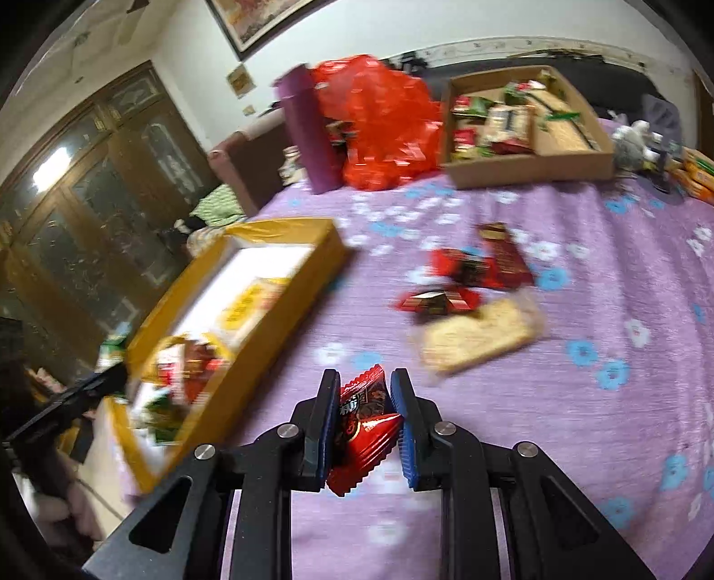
How far away does the red plastic bag at (382, 126) sit from the point where this was shot?
Options: 33.3 cm | 68.2 cm
Answer: 33.3 cm
Figure out whether the purple cylinder at (306, 135) or the purple flowered cloth at (581, 423) is nearer the camera.
Options: the purple flowered cloth | the purple cylinder
Answer: the purple flowered cloth
How far are the small red candy packet at (363, 428) and the purple cylinder at (306, 135) from each other?
Options: 76.4 cm | 41.6 cm
Answer: 41.6 cm
What depth does the camera see the small red candy packet at (363, 428) at?
Options: 17.9 cm | 8.9 cm | 36.0 cm
Answer: 8.9 cm
Which of point (177, 161) and point (261, 199) is at the greater distance from the camera?
Options: point (261, 199) | point (177, 161)
Answer: point (177, 161)
What's the camera's distance to point (550, 293)?
Options: 8.7 cm | 16.7 cm
Answer: 16.7 cm
How far is the purple flowered cloth at (581, 423) to point (169, 126)?
Options: 364.2 cm | 657.6 cm | 201.7 cm | 111.7 cm
Answer: 364.2 cm
What is the depth value of point (172, 384)?
Options: 22.6 cm | 37.9 cm
Answer: 22.6 cm
